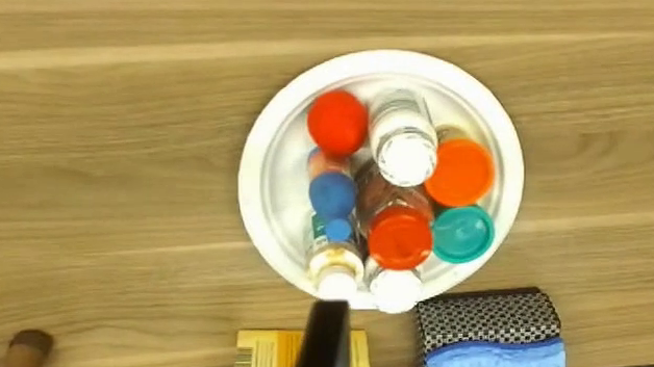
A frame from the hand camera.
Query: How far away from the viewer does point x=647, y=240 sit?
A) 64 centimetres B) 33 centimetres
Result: A
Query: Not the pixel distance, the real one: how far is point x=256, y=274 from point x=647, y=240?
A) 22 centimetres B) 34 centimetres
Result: B
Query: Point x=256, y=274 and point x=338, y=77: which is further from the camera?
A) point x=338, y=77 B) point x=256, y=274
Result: B
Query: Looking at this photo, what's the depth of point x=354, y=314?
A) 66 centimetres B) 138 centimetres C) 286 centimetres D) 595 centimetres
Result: A
